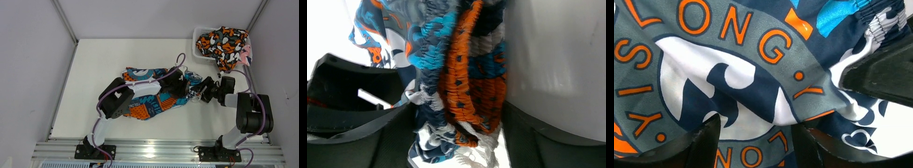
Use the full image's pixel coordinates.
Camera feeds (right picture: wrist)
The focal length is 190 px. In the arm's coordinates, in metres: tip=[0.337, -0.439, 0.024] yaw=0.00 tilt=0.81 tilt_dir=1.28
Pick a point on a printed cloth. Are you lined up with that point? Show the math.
Printed cloth: at (745, 39)
Where the gripper would land if it went straight down: (755, 116)
Gap right in the image ≈ -0.011 m
Gap up in the image ≈ 0.055 m
Image right, in the arm's axes = (cos(yaw), sin(yaw)) = (cos(0.00), sin(0.00)) = (1.000, 0.000)
Image up, in the arm's axes = (-sin(yaw), cos(yaw)) = (0.000, 1.000)
Move = gap right × image right + gap up × image up = -0.011 × (1.000, 0.000) + 0.055 × (0.000, 1.000) = (-0.011, 0.055) m
Target = tip + move = (0.337, -0.439) + (-0.011, 0.055) = (0.326, -0.384) m
Distance to move = √((-0.011)² + 0.055²) = 0.056 m
Lined up (within 0.02 m)? 0.056 ≥ 0.02, so no
